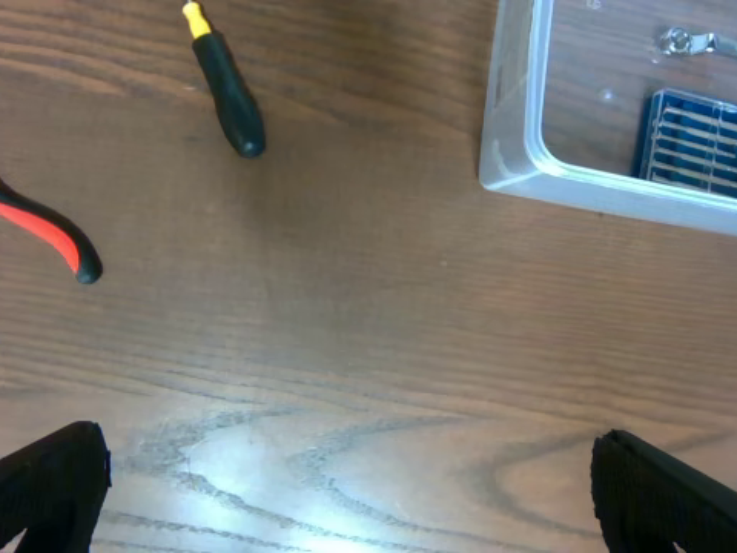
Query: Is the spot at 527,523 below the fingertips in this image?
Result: Yes.
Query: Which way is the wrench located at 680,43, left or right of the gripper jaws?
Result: Right.
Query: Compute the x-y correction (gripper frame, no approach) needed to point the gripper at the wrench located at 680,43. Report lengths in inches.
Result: 9.1in to the right, 2.7in up.
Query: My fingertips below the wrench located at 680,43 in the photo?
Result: Yes.
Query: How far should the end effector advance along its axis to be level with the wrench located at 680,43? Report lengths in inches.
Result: 12.5in.
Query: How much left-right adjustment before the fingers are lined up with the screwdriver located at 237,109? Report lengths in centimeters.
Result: 6.9cm to the left.
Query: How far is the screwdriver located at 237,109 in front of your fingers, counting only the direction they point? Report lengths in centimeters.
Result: 24.2cm.
